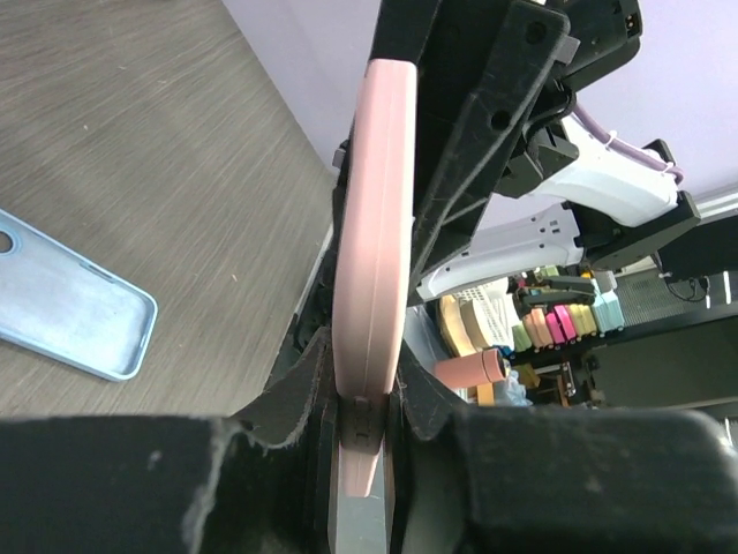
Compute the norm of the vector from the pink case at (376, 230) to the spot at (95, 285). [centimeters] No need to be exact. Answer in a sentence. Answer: I get 34 centimetres.
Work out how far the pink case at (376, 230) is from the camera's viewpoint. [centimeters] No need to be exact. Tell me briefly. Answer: Around 8 centimetres.
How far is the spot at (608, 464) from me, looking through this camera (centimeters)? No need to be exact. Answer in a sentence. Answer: I'd estimate 3 centimetres.
